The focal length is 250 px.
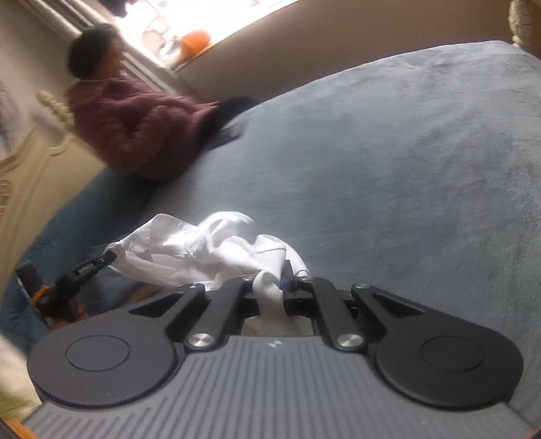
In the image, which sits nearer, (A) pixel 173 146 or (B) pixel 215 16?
(A) pixel 173 146

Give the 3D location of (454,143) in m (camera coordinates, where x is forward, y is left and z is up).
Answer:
(0.349, -0.316, 0.133)

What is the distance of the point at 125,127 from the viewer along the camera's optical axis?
2.370ft

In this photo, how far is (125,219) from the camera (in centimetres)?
89.8

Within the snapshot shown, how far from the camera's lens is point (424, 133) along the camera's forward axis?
0.40 meters

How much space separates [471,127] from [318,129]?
13.93 inches

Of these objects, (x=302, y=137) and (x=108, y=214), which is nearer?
(x=302, y=137)

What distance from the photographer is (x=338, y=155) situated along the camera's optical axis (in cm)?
49.4

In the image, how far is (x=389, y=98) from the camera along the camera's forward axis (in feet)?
1.60

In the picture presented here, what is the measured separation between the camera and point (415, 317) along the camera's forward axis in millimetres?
66

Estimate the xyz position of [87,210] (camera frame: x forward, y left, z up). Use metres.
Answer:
(0.830, 0.793, 0.031)

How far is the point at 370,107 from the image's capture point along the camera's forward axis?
50.9 cm

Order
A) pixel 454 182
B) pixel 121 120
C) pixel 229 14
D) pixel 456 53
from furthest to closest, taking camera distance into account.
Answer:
pixel 229 14 > pixel 121 120 > pixel 456 53 > pixel 454 182

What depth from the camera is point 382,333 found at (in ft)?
0.21

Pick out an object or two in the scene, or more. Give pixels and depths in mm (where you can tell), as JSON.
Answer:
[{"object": "grey-blue bed", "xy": [406, 162], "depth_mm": 392}, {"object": "white shirt", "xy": [210, 250]}]

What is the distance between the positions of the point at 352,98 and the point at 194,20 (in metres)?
1.88

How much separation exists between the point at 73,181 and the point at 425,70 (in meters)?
1.70

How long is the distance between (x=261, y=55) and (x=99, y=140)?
0.96m
